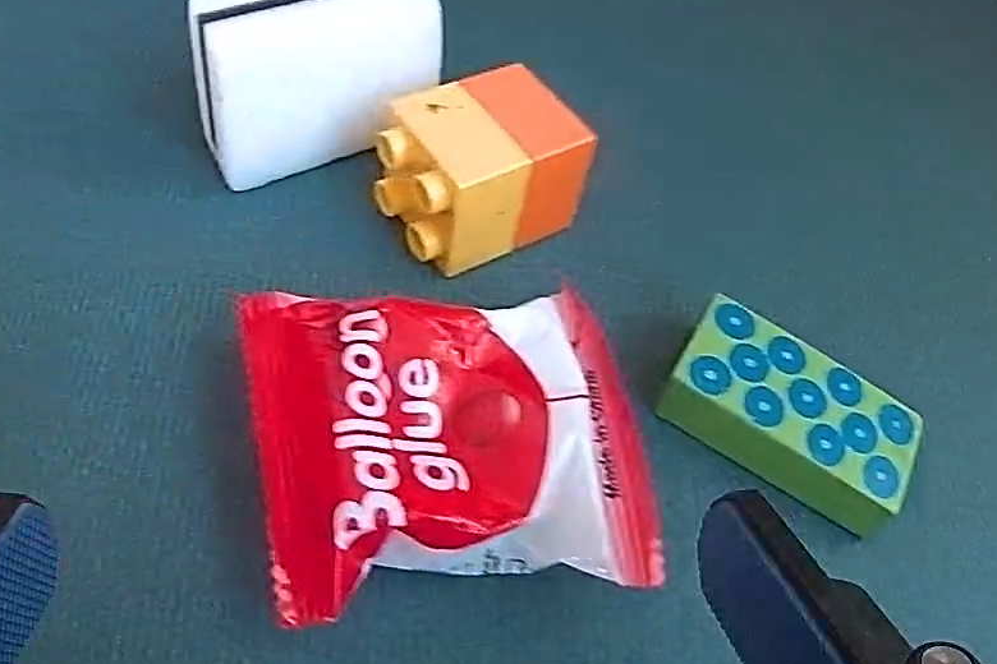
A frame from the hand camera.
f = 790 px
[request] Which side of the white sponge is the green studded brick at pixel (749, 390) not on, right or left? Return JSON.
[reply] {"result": "left"}
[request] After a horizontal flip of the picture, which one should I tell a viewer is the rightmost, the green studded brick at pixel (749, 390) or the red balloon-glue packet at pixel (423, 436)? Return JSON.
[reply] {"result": "the red balloon-glue packet"}
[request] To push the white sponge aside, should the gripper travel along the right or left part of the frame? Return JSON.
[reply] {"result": "left"}
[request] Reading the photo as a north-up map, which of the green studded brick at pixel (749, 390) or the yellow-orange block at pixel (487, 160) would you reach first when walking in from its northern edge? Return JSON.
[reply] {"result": "the yellow-orange block"}
